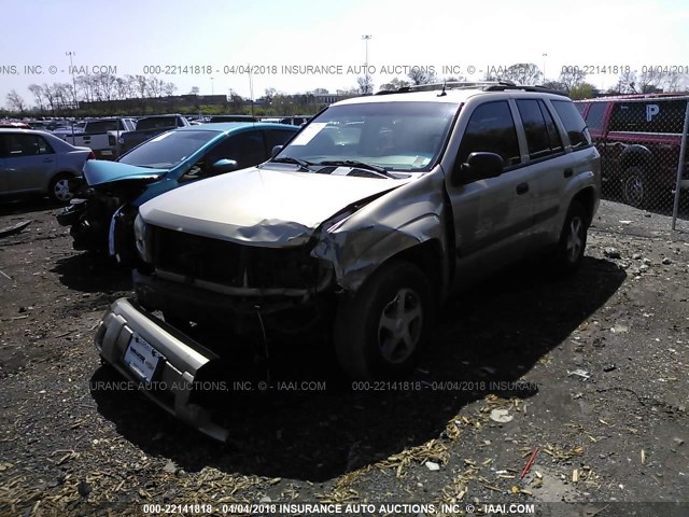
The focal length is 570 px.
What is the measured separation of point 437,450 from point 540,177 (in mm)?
2927

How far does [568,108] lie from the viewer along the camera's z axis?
19.7 feet

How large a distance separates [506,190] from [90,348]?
11.4 ft

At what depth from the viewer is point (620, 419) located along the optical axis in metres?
3.38

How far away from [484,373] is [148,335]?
2.25 metres

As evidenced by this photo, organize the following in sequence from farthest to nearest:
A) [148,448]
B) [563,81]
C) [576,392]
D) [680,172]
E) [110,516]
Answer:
[563,81], [680,172], [576,392], [148,448], [110,516]

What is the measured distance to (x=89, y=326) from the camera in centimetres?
486

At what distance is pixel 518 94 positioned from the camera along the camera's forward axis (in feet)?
16.7

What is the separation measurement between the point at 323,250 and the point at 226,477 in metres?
1.27

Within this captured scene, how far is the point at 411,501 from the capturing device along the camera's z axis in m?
2.70

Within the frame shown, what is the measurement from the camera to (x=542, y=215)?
17.0 feet

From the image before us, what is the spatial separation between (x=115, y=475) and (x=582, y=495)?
2311mm

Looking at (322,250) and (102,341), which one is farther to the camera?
(102,341)

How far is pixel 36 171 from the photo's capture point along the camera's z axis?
11.3 metres

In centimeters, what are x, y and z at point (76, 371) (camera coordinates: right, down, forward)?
(-188, 79, 402)

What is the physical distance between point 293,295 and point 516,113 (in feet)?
9.54

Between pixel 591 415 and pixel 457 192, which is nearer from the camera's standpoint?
pixel 591 415

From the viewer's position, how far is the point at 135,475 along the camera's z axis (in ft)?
9.50

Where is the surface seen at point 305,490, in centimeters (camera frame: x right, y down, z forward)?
(-19, 113, 279)

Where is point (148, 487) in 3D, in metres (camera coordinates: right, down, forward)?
(-0.97, 1.13, 2.81)

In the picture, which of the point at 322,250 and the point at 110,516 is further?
the point at 322,250

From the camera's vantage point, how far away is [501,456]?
305 centimetres

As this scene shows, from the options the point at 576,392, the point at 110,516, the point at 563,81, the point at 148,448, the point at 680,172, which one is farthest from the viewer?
the point at 563,81
